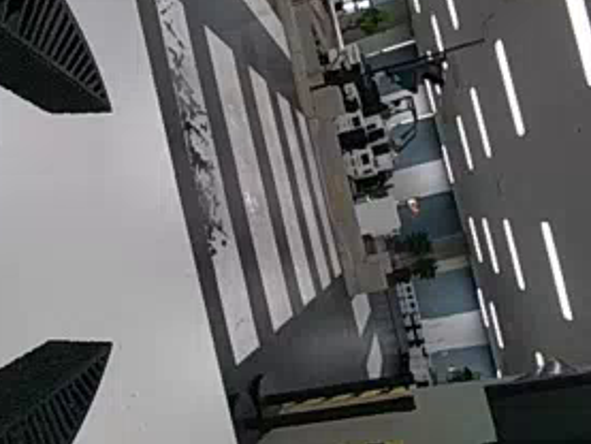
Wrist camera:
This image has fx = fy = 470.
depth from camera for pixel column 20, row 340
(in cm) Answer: about 36.3 cm
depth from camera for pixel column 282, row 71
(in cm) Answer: about 578.6 cm
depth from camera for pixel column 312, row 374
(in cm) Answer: about 394.0 cm
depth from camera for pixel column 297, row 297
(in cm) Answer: about 403.3 cm
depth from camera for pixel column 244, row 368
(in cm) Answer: about 260.9 cm
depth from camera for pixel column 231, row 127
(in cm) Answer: about 338.8 cm
